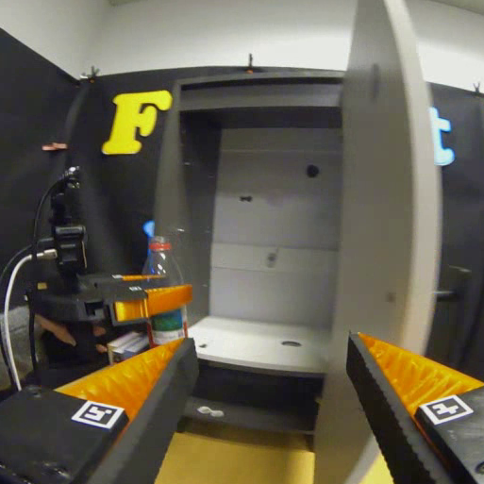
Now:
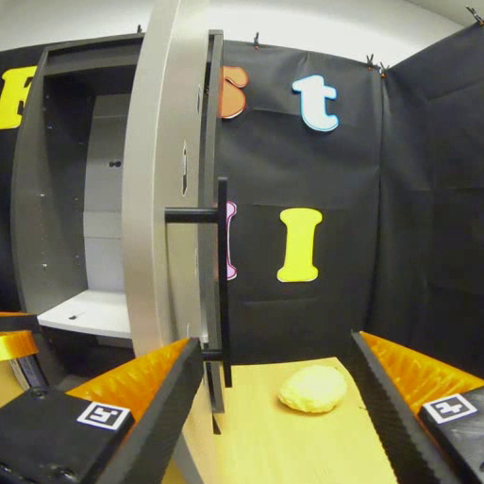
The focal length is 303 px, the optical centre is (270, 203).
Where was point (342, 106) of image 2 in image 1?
[456, 138]
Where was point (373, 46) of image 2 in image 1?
[479, 74]
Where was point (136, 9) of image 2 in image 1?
[245, 37]
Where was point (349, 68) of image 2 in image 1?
[458, 97]
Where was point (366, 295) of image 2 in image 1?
[468, 328]
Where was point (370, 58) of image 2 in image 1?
[477, 87]
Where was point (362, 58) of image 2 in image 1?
[470, 87]
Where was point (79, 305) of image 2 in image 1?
[205, 332]
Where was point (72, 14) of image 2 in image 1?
[177, 40]
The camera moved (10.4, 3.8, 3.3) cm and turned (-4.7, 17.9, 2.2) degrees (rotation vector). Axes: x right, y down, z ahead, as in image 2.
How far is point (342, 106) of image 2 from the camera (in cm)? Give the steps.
Match in image 1: (456, 138)
Lens distortion: too large to triangulate
Depth by eye ≈ 120.1 cm
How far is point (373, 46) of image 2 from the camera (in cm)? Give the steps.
Match in image 1: (479, 74)
Lens distortion: too large to triangulate
Depth by eye ≈ 138.4 cm
